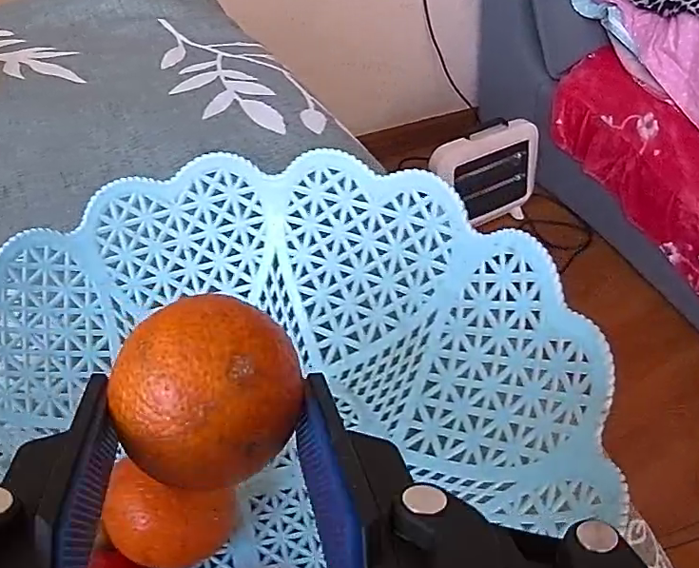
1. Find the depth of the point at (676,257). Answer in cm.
Around 112.7 cm
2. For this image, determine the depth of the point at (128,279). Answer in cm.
Around 21.4 cm
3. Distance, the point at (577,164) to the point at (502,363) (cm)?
Around 131.2 cm
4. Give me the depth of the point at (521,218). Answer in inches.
Around 56.6 in
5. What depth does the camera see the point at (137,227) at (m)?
Around 0.213 m
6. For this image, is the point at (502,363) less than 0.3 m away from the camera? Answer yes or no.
Yes
